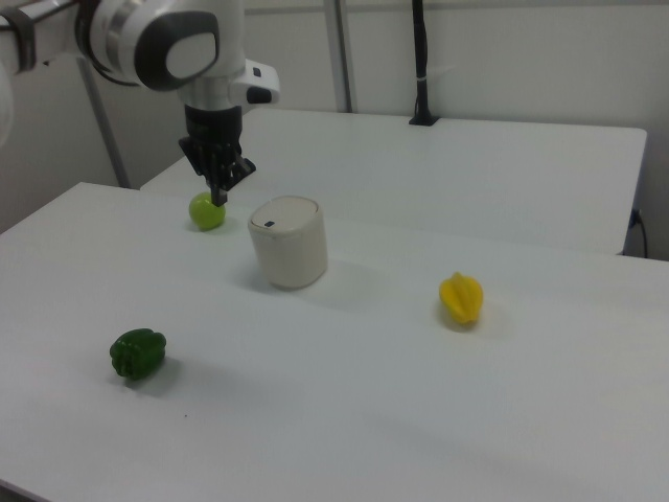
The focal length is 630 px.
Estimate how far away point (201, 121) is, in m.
0.823
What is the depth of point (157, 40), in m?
0.665
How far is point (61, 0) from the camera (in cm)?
69.5
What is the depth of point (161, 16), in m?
0.667
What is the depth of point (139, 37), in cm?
66.1
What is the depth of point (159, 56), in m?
0.672
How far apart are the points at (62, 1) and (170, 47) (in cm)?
13.9
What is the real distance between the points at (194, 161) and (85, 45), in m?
0.247
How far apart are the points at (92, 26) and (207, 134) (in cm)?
19.6
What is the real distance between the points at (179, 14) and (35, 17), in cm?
14.9
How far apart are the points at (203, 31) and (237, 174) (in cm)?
22.5
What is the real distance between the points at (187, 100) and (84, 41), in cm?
14.1
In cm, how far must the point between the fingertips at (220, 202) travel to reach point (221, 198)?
2.1
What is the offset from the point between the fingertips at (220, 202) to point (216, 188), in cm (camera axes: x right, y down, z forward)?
0.2, -1.7, -3.6
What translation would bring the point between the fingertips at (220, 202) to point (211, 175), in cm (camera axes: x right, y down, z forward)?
-0.4, -3.6, -4.2
